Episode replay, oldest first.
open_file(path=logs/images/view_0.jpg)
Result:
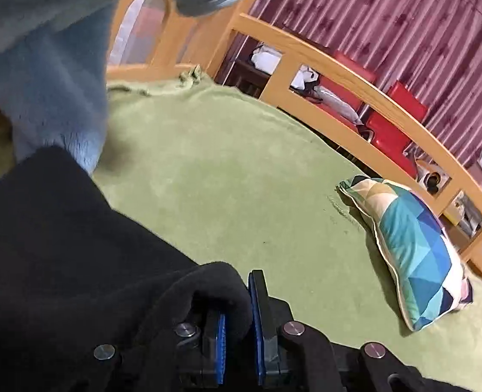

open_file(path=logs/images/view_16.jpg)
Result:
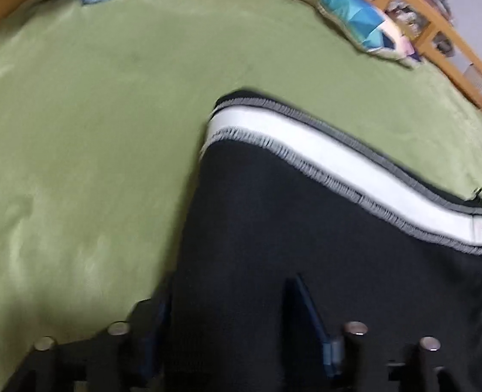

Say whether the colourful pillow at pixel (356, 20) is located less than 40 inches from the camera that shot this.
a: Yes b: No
a
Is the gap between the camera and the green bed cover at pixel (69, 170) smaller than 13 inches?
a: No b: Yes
b
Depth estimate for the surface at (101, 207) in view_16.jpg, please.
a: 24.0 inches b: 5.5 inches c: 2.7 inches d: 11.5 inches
b
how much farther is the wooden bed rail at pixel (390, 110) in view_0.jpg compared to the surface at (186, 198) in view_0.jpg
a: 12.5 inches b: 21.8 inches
a
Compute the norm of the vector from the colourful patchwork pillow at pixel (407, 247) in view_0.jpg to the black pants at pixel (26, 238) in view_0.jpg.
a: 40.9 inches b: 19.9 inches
b
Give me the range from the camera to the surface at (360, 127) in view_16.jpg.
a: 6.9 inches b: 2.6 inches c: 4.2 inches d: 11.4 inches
d
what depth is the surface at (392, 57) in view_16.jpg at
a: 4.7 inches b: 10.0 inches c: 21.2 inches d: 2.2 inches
c
